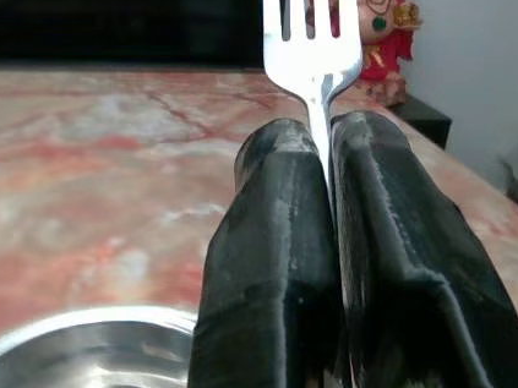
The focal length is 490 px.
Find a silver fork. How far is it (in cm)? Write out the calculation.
Position in the image: (315, 69)
Edge pixels: (263, 51), (360, 51)
Span in the image = 360 - 263 = 97 px
Real span ≈ 2.3 cm
Depth = focal length · real span / span in the image = 490 · 2.3 / 97 = 11.6 cm
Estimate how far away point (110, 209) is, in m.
0.452
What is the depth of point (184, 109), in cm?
74.0
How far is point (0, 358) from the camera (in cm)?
22.9
